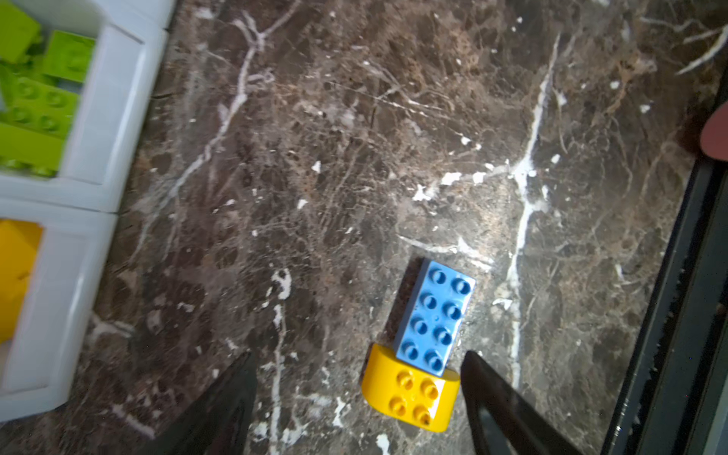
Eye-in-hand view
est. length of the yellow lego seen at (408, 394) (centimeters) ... 6.0
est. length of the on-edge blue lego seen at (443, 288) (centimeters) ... 6.4
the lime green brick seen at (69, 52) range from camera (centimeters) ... 18.6
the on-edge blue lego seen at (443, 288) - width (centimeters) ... 3.5
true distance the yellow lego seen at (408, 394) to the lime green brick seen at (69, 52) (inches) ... 12.9
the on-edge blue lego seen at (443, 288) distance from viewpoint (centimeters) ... 16.6
